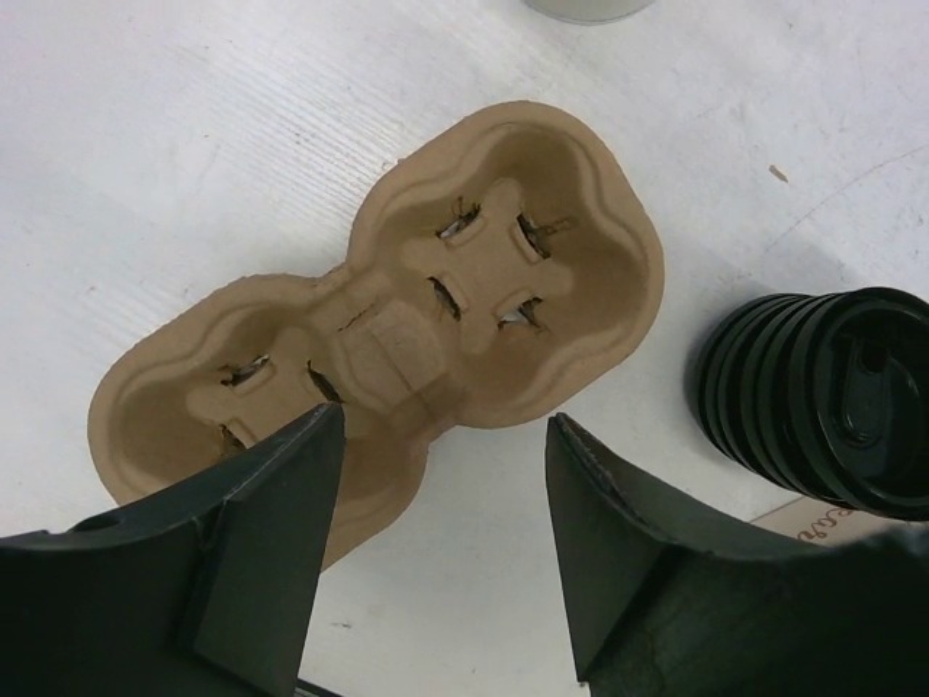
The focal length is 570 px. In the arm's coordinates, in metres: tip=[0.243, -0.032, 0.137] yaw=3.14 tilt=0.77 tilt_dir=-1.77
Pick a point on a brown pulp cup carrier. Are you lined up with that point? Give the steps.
Brown pulp cup carrier: at (381, 346)
Spot straight below the gripper: (419, 381)
Error right in the picture ~ -0.013 m
Error up in the picture ~ 0.013 m
Picture right, in the arm's axes = (cos(yaw), sin(yaw)) = (cos(3.14), sin(3.14)) = (-1.000, 0.002)
Picture up, in the arm's axes = (-sin(yaw), cos(yaw)) = (-0.002, -1.000)
Move = error right * picture right + error up * picture up = -0.013 * (-1.000, 0.002) + 0.013 * (-0.002, -1.000) = (0.013, -0.013) m
New position = tip + move = (0.243, -0.032) + (0.013, -0.013) = (0.256, -0.045) m
Length of the move = sqrt(0.013**2 + (-0.013)**2) = 0.018 m
Lined up (within 0.02 m)? 0.018 < 0.02, so yes
